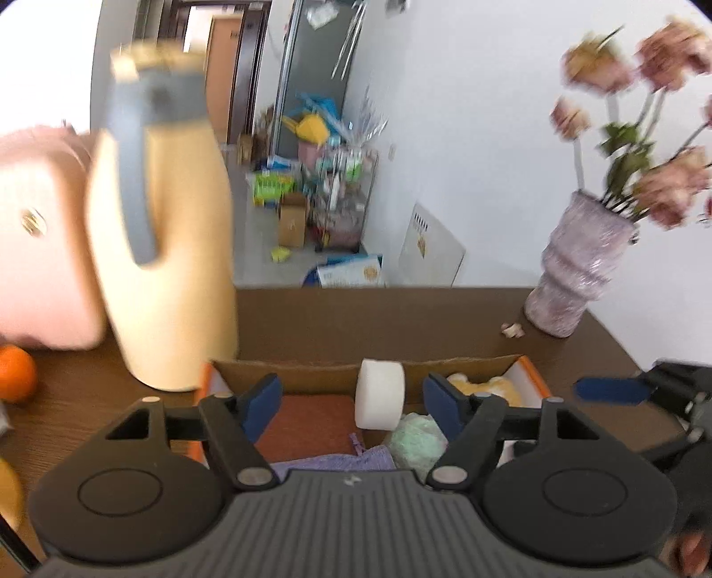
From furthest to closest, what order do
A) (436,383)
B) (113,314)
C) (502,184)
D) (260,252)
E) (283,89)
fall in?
(283,89), (260,252), (502,184), (113,314), (436,383)

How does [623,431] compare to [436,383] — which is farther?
[623,431]

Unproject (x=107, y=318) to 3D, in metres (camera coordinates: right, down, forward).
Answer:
(-0.277, 0.022, 0.297)

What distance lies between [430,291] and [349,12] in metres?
2.670

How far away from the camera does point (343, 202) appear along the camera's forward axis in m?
1.942

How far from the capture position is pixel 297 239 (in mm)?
1991

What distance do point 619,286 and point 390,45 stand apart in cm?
185.0

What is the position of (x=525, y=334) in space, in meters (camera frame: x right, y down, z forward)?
(0.283, 0.060, 0.499)

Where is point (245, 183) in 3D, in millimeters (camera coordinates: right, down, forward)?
(-1028, -1075, 2890)

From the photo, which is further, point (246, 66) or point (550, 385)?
point (246, 66)

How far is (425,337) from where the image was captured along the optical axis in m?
0.446

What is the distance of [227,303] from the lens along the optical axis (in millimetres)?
298

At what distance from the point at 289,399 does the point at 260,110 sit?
420.5 centimetres

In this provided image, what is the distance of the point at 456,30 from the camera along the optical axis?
100.3 centimetres

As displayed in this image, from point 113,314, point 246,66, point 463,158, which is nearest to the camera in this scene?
point 113,314

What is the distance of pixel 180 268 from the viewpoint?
231mm

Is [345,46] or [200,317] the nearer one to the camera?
[200,317]

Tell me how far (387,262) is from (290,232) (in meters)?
0.649

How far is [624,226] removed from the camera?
371 millimetres

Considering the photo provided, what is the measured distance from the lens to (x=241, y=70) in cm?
326.4

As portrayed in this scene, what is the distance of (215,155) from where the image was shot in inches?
9.03

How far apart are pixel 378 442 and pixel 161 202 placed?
26.1cm

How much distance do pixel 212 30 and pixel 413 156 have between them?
12.790ft
